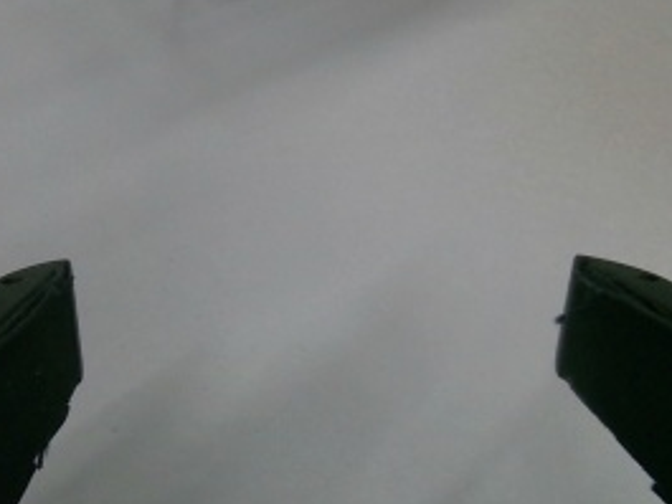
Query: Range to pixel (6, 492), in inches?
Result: 2.5in
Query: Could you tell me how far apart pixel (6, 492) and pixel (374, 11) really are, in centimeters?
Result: 21.6cm
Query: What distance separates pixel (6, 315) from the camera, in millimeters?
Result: 67mm
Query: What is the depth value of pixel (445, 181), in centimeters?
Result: 17.7cm
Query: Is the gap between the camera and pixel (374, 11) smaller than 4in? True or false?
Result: False
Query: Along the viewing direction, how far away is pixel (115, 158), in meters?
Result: 0.160m
